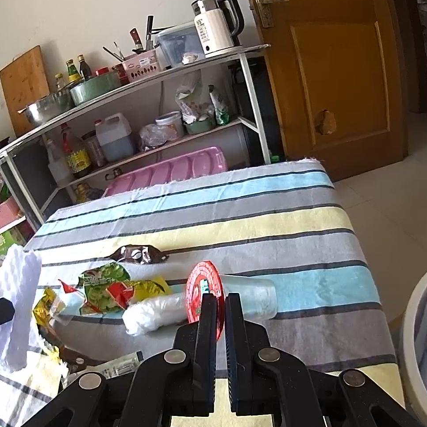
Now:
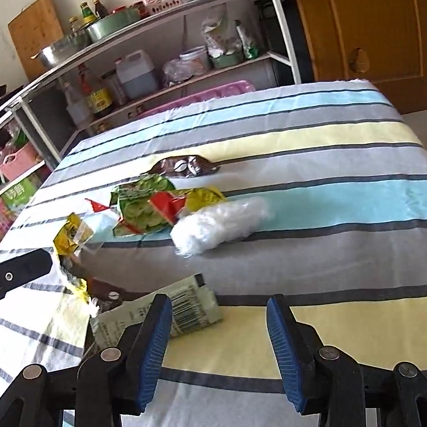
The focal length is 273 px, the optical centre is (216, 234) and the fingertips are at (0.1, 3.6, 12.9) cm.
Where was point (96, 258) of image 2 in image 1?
[66, 329]
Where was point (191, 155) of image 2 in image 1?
[145, 245]
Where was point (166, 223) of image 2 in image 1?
[119, 307]
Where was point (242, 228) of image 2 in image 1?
[174, 316]
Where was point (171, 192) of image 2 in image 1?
[124, 283]
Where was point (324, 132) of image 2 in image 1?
[261, 222]
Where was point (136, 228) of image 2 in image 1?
[98, 309]
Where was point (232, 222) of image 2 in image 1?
[167, 312]
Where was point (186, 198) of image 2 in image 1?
[134, 290]
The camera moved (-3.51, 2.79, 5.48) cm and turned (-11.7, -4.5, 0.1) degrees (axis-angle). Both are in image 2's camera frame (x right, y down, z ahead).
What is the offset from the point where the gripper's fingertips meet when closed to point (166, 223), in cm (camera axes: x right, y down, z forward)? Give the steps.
Same point in image 1: (119, 307)
Lens distortion: too large to triangulate
Depth by eye ≈ 22.7 cm
Right of the camera ≈ -4.3 cm
Down from the camera ≈ -1.0 cm
Offset = (right, down, depth) - fingertips = (-4.3, -1.0, 22.7) - (0.1, 3.6, 12.9) = (-4.4, -4.6, 9.8) cm
If I closed now, would that point be between the fingertips? no
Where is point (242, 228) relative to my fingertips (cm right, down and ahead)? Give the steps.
Same point in image 1: (174, 316)
Lens distortion: small
With the camera's turn undone = (174, 316) rotated by (11.7, 4.5, -0.1) degrees = (197, 258)
Shift in x = 197 - 242 = -45 px
Pixels from centre = 197 - 216 = -19 px
Depth = (focal length * move right - pixels from centre * move ahead) / shift = (273 * (-3.51) - (-19) * 5.48) / (-45) = (-958.23 - (-104.12)) / (-45) = -854.11 / (-45) = 19.0 cm
Right of the camera = (x - centre x) * depth / focal length = (242 - 216) * 19.0 / 273 = 1.8 cm
Down from the camera = (y - centre y) * depth / focal length = (228 - 234) * 19.0 / 273 = -0.4 cm
Offset = (right, down, depth) - fingertips = (1.8, -0.4, 19.0) - (0.1, 3.6, 12.9) = (1.7, -4.0, 6.1) cm
If I closed now, would that point be between the fingertips? no
